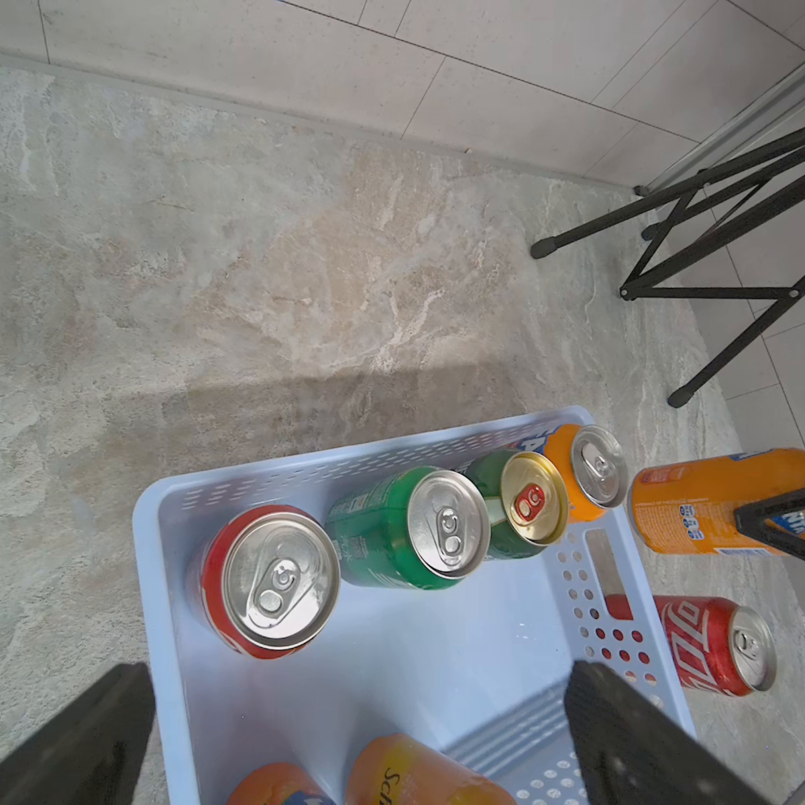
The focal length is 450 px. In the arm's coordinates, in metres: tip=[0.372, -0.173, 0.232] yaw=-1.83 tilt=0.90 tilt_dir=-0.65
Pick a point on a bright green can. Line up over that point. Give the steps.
Bright green can: pixel (409, 529)
Spot straight below the gripper: (251, 638)
Gap right in the picture ≈ 0.075 m
Gap up in the picture ≈ 0.044 m
Picture right, in the arm's axes = (cos(yaw), sin(yaw)) = (cos(-1.83), sin(-1.83)) = (-0.256, -0.967)
Picture up, in the arm's axes = (-sin(yaw), cos(yaw)) = (0.967, -0.256)
Move = gap right * picture right + gap up * picture up = 0.075 * (-0.256, -0.967) + 0.044 * (0.967, -0.256) = (0.023, -0.084) m
New position = tip + move = (0.372, -0.173) + (0.023, -0.084) = (0.395, -0.257) m
Length of the move = sqrt(0.023^2 + (-0.084)^2) = 0.087 m
Lined up before the move (within 0.02 m)? 0.087 >= 0.02, so no
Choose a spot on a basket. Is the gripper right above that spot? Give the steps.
Basket: pixel (422, 663)
Spot straight below the gripper: (251, 638)
Gap right in the picture ≈ 0.152 m
Gap up in the picture ≈ -0.029 m
Picture right, in the arm's axes = (cos(yaw), sin(yaw)) = (cos(-1.83), sin(-1.83)) = (-0.256, -0.967)
Picture up, in the arm's axes = (-sin(yaw), cos(yaw)) = (0.967, -0.256)
Move = gap right * picture right + gap up * picture up = 0.152 * (-0.256, -0.967) + (-0.029) * (0.967, -0.256) = (-0.067, -0.140) m
New position = tip + move = (0.372, -0.173) + (-0.067, -0.140) = (0.305, -0.313) m
Length of the move = sqrt((-0.067)^2 + (-0.140)^2) = 0.155 m
Lined up (within 0.02 m)? 0.155 >= 0.02, so no
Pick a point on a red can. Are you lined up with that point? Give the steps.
Red can: pixel (718, 632)
Spot straight below the gripper: (251, 638)
Gap right in the picture ≈ 0.330 m
Gap up in the picture ≈ -0.010 m
Picture right, in the arm's axes = (cos(yaw), sin(yaw)) = (cos(-1.83), sin(-1.83)) = (-0.256, -0.967)
Picture up, in the arm's axes = (-sin(yaw), cos(yaw)) = (0.967, -0.256)
Move = gap right * picture right + gap up * picture up = 0.330 * (-0.256, -0.967) + (-0.010) * (0.967, -0.256) = (-0.094, -0.317) m
New position = tip + move = (0.372, -0.173) + (-0.094, -0.317) = (0.278, -0.490) m
Length of the move = sqrt((-0.094)^2 + (-0.317)^2) = 0.331 m
Lined up (within 0.02 m)? 0.331 >= 0.02, so no
